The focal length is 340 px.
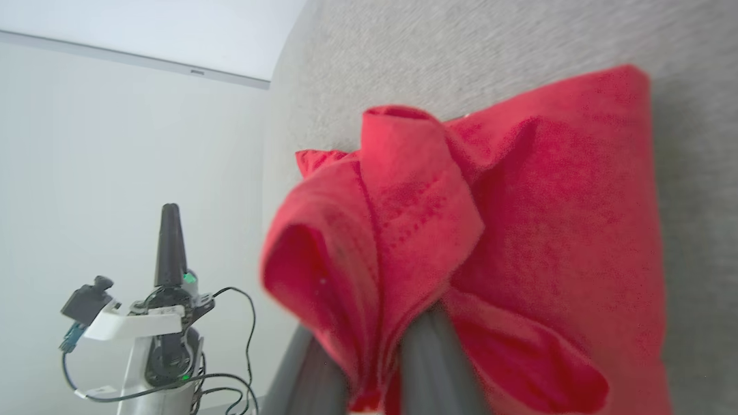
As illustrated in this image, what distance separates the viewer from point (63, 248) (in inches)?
30.70

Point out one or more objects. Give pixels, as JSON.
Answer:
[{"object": "red cloth", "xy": [551, 235]}]

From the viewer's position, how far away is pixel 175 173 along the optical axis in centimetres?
90.4

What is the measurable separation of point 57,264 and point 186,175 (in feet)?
1.18

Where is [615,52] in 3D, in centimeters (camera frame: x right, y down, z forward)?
(9.7, -6.1, 12.7)

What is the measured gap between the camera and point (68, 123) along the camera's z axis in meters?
0.79

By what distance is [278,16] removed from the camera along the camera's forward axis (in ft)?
2.54

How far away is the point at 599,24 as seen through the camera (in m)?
0.13

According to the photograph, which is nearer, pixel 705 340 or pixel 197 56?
pixel 705 340

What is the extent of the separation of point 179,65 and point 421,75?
38.43 inches

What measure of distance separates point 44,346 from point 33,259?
0.675 feet

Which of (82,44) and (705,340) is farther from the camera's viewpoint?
(82,44)

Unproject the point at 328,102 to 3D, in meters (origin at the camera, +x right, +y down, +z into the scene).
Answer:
(-0.048, -0.128, 0.404)

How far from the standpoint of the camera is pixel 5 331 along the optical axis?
72.3 cm

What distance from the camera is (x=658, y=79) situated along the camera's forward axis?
0.12 metres

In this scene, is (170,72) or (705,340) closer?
(705,340)

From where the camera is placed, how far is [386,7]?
28.5 centimetres

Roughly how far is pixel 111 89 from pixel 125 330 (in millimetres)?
803
